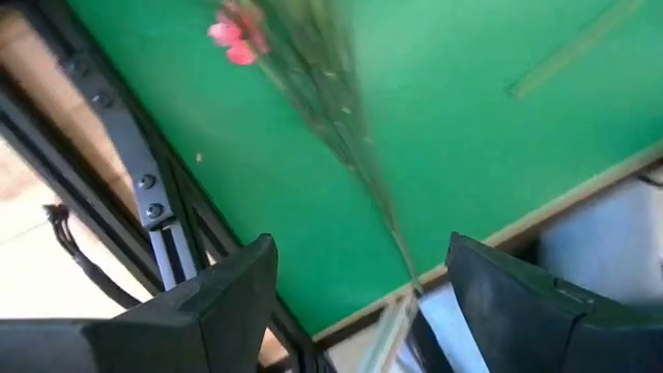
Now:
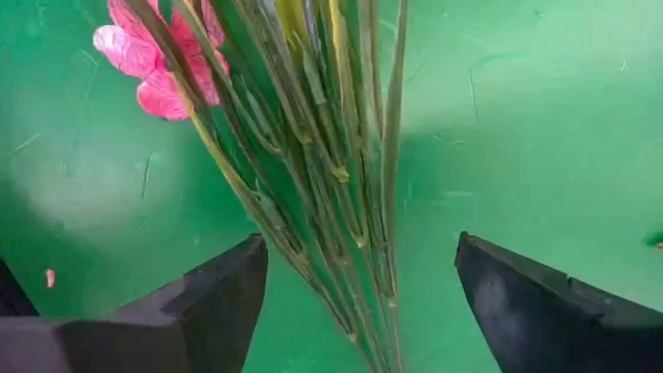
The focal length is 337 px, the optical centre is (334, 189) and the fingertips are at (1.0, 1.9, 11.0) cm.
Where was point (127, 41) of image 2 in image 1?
[224, 30]
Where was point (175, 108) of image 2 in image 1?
[249, 58]
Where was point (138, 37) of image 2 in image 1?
[228, 27]
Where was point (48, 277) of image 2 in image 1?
[198, 156]
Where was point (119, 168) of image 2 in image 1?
[226, 93]
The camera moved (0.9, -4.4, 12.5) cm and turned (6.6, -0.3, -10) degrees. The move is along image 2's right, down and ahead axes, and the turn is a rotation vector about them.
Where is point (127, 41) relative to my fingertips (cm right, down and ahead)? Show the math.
Same point in image 1: (224, 30)
Lens distortion: small
Corrected for the turn = (224, 30) rotated by (-6.6, 0.3, 10) degrees = (256, 60)
Disparity in x = 256 - 127 = 129 px
Pixels from centre = 256 - 334 = -78 px
Depth = (focal length * move right - pixels from centre * move ahead) / disparity = (337 * 0.9 - (-78) * 12.5) / 129 = (303.3 - (-975)) / 129 = 1278.3 / 129 = 9.9 cm
Right of the camera = (x - centre x) * depth / focal length = (127 - 334) * 9.9 / 337 = -6.1 cm
Down from the camera = (y - centre y) * depth / focal length = (41 - 189) * 9.9 / 337 = -4.3 cm
From the fingertips = (right, down, depth) - fingertips = (-6.1, -4.3, 9.9) - (1.0, 1.9, 11.0) = (-7.1, -6.2, -1.1) cm
Between the fingers? no
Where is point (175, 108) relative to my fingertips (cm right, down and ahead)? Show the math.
Same point in image 1: (249, 58)
Lens distortion: small
Corrected for the turn = (249, 58) rotated by (-6.6, 0.3, 10) degrees = (274, 89)
Disparity in x = 274 - 175 = 99 px
Pixels from centre = 274 - 334 = -60 px
Depth = (focal length * move right - pixels from centre * move ahead) / disparity = (337 * 0.9 - (-60) * 12.5) / 99 = (303.3 - (-750)) / 99 = 1053.3 / 99 = 10.6 cm
Right of the camera = (x - centre x) * depth / focal length = (175 - 334) * 10.6 / 337 = -5.0 cm
Down from the camera = (y - centre y) * depth / focal length = (108 - 189) * 10.6 / 337 = -2.5 cm
From the fingertips = (right, down, depth) - fingertips = (-5.0, -2.5, 10.6) - (1.0, 1.9, 11.0) = (-6.0, -4.4, -0.4) cm
Between the fingers? no
